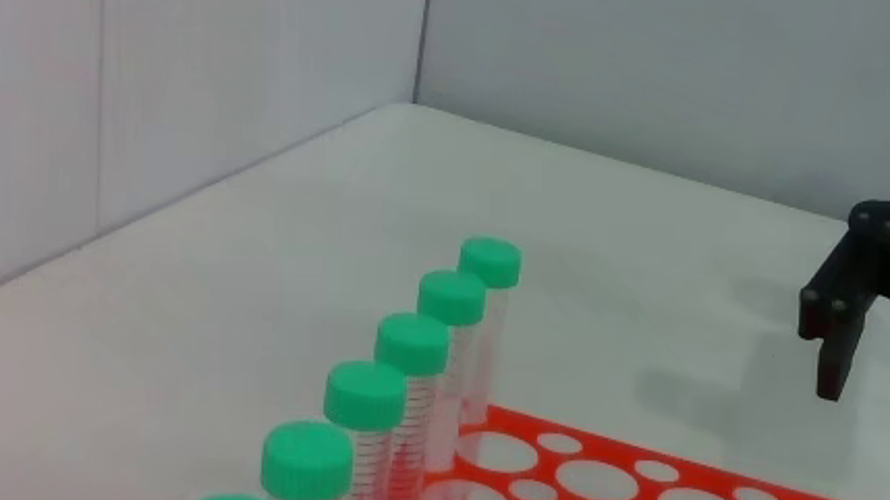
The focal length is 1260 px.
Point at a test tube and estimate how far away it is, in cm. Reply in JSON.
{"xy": [486, 258], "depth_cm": 41.7}
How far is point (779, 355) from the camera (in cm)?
68.5
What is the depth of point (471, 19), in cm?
92.8
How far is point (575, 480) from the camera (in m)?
0.53
